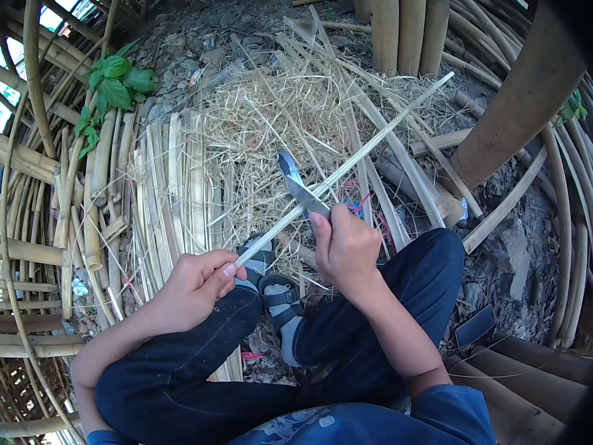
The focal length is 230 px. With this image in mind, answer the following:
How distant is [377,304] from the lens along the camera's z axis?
0.930 ft

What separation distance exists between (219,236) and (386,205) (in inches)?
18.58

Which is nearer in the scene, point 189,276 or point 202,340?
point 189,276

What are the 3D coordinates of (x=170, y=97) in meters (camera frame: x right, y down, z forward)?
(-0.600, -0.618, 0.867)

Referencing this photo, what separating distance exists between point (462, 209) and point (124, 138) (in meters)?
1.295

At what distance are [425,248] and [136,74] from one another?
1.242m

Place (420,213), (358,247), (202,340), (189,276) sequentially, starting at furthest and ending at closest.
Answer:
1. (420,213)
2. (202,340)
3. (358,247)
4. (189,276)

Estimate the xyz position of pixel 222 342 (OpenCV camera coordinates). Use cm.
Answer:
(-12.8, 21.3, 35.0)

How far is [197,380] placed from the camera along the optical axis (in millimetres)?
255

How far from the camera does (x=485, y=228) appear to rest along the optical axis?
0.442m

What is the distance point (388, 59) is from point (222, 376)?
44.74 inches

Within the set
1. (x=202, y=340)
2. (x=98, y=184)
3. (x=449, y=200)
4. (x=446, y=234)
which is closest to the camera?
(x=202, y=340)

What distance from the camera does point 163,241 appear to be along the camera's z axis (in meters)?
0.627

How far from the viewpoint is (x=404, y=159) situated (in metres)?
0.493

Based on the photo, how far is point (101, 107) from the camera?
2.375ft

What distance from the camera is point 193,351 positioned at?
27.4 cm

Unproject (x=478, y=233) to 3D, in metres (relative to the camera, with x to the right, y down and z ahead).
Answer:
(0.467, 0.025, 0.442)

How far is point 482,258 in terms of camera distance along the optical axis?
49.5cm

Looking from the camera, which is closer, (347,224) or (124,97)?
(347,224)

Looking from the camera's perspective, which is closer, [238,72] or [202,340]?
[202,340]

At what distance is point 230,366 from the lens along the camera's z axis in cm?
56.3

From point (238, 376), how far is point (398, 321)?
549mm

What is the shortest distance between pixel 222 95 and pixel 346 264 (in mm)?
694
